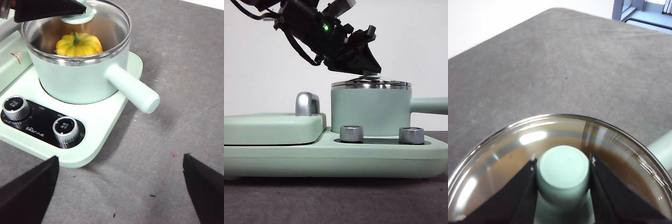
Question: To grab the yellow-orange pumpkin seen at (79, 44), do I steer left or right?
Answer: left

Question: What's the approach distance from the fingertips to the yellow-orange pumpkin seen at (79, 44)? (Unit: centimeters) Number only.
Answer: 25.7

